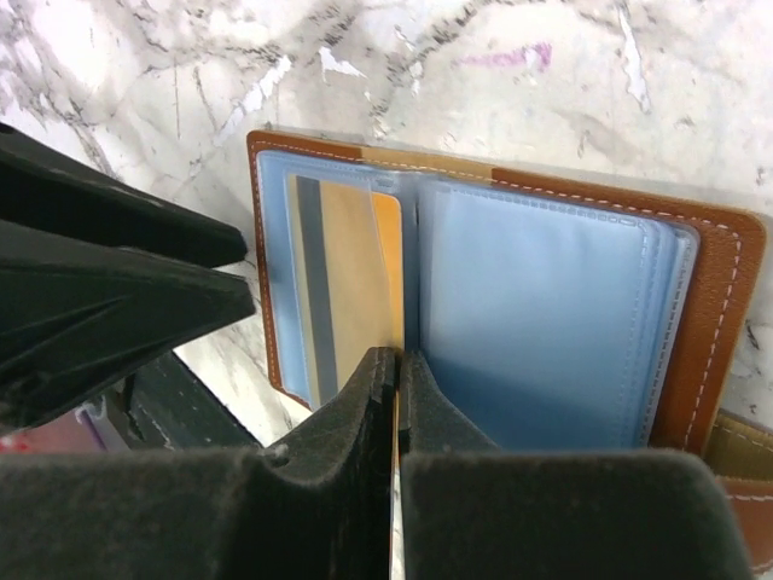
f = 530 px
How far is the marble @ (744, 102) from where the fingertips are? A rough figure will do. Tell me briefly.
4 in in a straight line.

